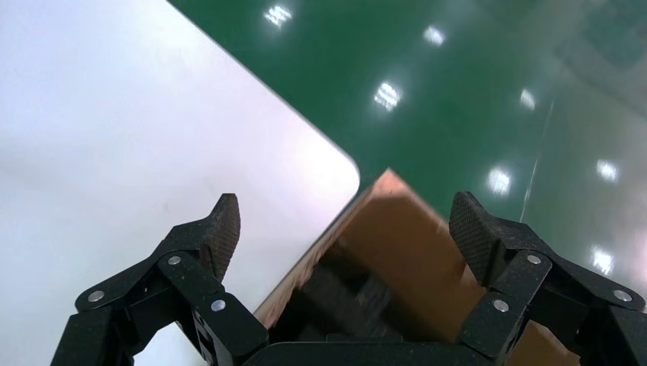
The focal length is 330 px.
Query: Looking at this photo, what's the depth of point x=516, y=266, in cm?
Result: 9.6 centimeters
